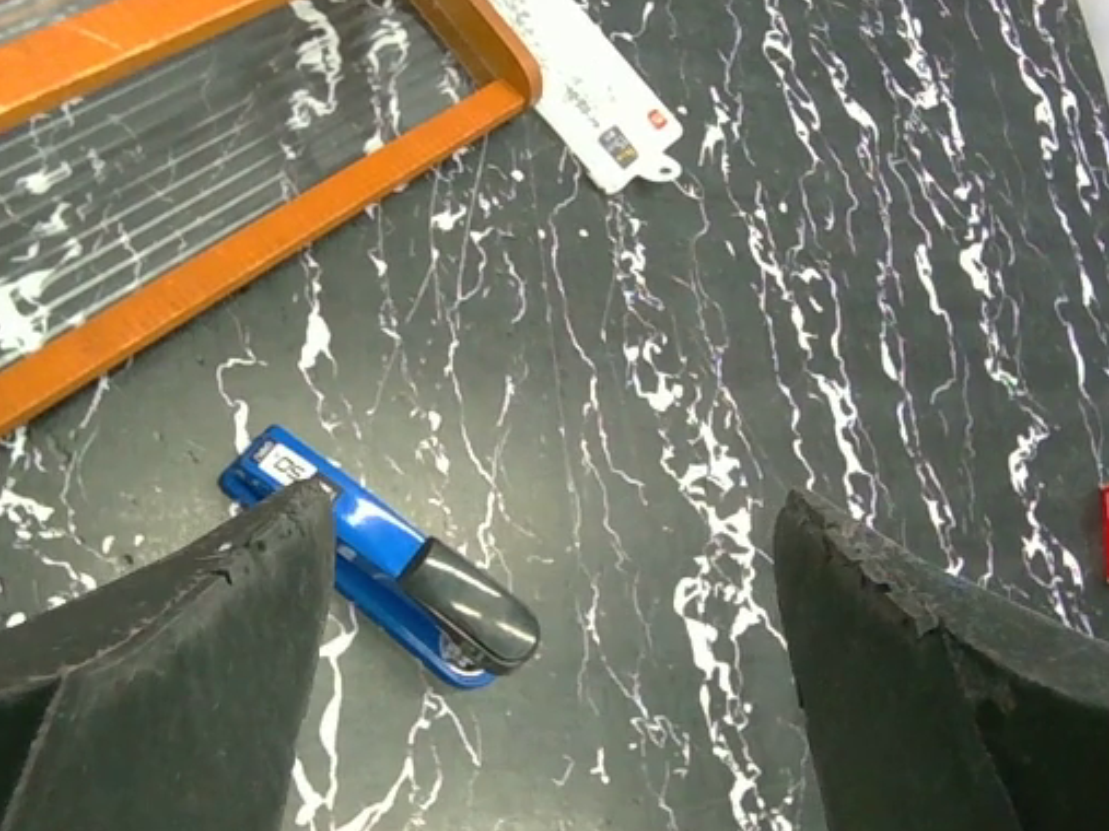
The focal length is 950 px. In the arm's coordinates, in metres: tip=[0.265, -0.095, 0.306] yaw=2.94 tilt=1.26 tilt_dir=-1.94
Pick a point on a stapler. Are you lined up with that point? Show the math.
Stapler: pixel (410, 582)
Going straight down, the gripper lands at: (238, 638)
Gap right in the image ≈ 0.056 m
Gap up in the image ≈ 0.021 m
Image right, in the arm's axes = (cos(yaw), sin(yaw)) = (cos(2.94), sin(2.94)) = (-0.980, 0.200)
Image up, in the arm's axes = (-sin(yaw), cos(yaw)) = (-0.200, -0.980)
Move = gap right × image right + gap up × image up = 0.056 × (-0.980, 0.200) + 0.021 × (-0.200, -0.980) = (-0.059, -0.009) m
New position = tip + move = (0.265, -0.095) + (-0.059, -0.009) = (0.206, -0.104) m
Length of the move = √((-0.059)² + (-0.009)²) = 0.060 m
Lined up (within 0.02 m)? 0.060 ≥ 0.02, so no
